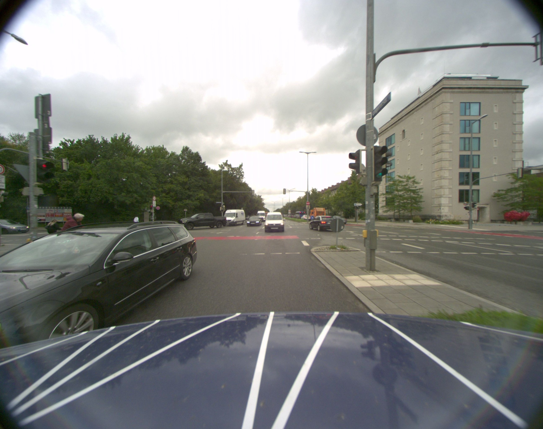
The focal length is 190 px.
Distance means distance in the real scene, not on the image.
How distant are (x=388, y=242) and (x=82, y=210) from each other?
127ft

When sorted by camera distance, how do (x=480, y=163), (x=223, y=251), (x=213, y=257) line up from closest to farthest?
(x=213, y=257), (x=223, y=251), (x=480, y=163)

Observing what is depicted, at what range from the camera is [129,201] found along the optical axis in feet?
93.6

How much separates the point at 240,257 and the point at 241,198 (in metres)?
40.4

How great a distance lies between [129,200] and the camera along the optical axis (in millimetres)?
28510

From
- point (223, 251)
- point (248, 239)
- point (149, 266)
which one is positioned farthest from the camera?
point (248, 239)

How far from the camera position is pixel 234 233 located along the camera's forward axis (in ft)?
56.6

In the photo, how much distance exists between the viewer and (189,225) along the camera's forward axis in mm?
21680

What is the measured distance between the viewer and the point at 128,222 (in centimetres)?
3054

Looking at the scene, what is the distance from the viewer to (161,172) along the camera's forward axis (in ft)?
126

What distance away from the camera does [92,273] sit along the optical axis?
2.50 m

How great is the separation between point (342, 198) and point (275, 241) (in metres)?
32.5

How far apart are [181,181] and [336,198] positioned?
3527cm

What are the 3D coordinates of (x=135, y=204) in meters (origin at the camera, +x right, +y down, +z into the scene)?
(-21.36, -1.90, 29.59)

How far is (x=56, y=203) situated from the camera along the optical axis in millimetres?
29829

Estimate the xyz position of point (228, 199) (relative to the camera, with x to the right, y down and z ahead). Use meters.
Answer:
(-10.43, -4.10, 45.19)

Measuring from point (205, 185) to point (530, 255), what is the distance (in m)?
43.6

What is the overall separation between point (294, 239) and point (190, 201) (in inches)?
1157

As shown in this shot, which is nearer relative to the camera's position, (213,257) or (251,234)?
(213,257)

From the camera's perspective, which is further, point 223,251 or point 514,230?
point 514,230

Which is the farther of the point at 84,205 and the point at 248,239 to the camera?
the point at 84,205

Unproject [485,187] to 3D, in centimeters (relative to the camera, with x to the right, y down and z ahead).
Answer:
(3478, -479, 3110)

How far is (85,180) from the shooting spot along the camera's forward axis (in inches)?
1017
